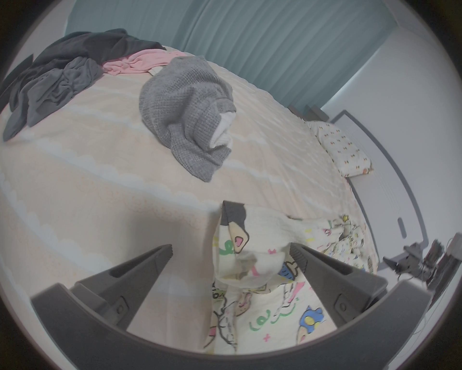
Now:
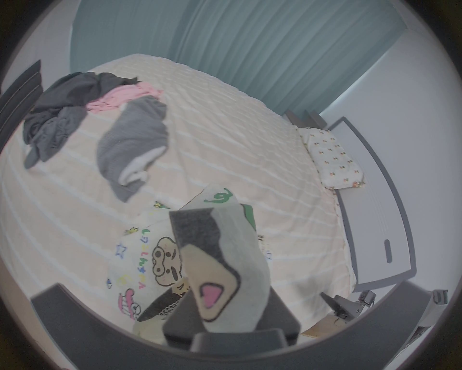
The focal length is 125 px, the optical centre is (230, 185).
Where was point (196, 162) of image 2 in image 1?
[265, 139]
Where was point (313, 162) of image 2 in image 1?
[327, 152]
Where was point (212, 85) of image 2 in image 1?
[229, 75]
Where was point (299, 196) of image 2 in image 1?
[333, 180]
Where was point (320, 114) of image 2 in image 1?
[321, 108]
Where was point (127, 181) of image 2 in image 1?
[216, 144]
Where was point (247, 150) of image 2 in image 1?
[290, 135]
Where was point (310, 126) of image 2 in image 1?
[316, 119]
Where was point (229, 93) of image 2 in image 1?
[246, 84]
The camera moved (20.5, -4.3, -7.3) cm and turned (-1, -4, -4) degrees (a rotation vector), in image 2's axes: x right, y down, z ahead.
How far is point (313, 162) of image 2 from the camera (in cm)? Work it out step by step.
In image 1: (327, 152)
Lens distortion: too large to triangulate
Depth by eye ≈ 82.8 cm
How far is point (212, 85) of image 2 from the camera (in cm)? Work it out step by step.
In image 1: (229, 75)
Lens distortion: too large to triangulate
Depth by eye ≈ 69.4 cm
